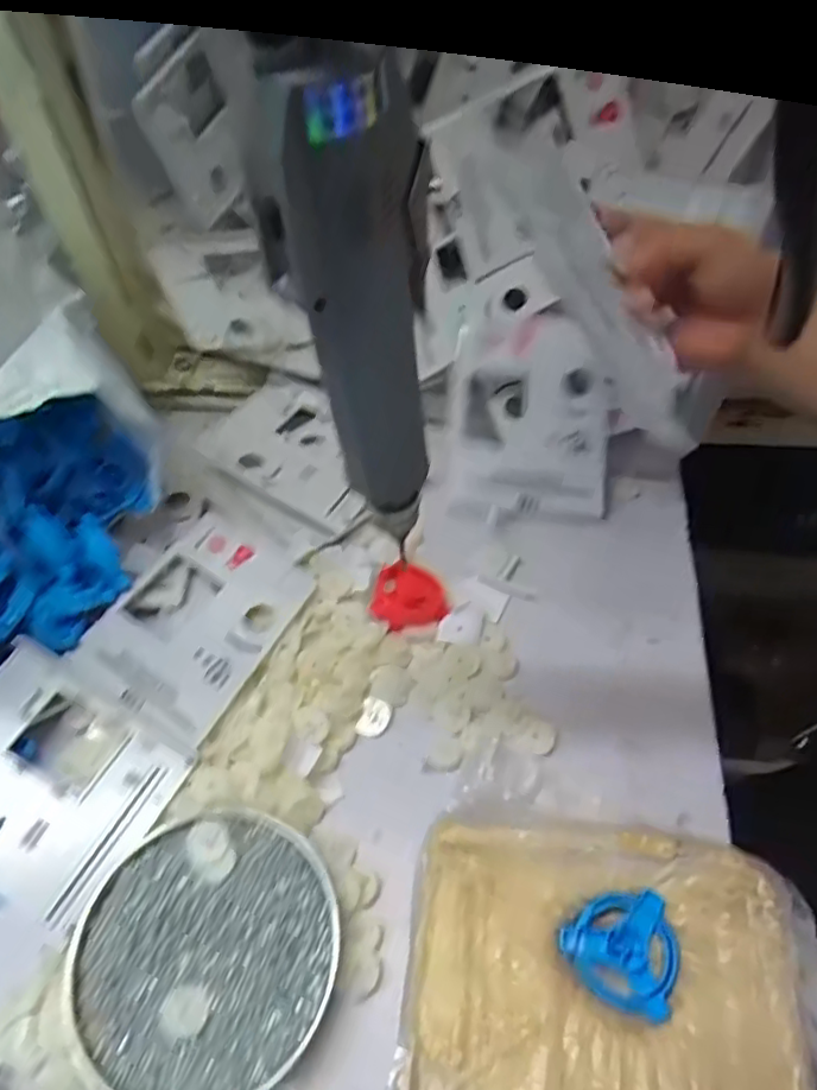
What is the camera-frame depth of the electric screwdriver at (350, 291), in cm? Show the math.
Edges: (381, 46), (381, 524)
Real size across the view ~ 15.7 cm
Size in pixels = 524 - 46 = 478 px
Focal length ~ 720 px
Depth = focal length * real size / size in pixels = 720 * 15.7 / 478 = 23.6 cm
